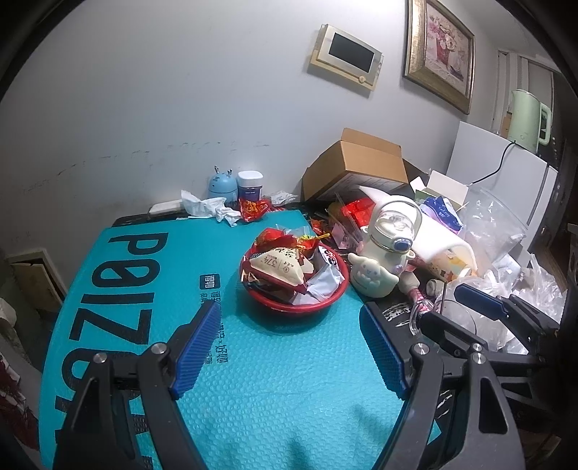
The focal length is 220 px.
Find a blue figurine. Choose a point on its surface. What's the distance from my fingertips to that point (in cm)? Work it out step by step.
Where the fingertips would meet: pixel (287, 302), depth ≈ 13.1 cm
Blue figurine: pixel (221, 185), depth ≈ 56.5 cm
Ahead = object depth - fingertip depth = 56.5 - 13.1 = 43.4 cm
Right of the fingertips ≈ -17.8 cm
Down from the fingertips ≈ -19.4 cm
Total distance = √(ahead² + right² + down²) = √(43.4² + (-17.8)² + (-19.4)²) = 50.8 cm
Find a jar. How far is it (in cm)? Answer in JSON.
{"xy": [250, 184], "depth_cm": 59.8}
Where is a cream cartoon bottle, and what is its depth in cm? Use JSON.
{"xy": [383, 260], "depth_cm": 34.8}
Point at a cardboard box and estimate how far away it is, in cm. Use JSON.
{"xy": [358, 163], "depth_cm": 50.0}
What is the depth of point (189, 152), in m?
0.54
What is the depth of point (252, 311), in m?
0.35
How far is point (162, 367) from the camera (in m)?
0.07
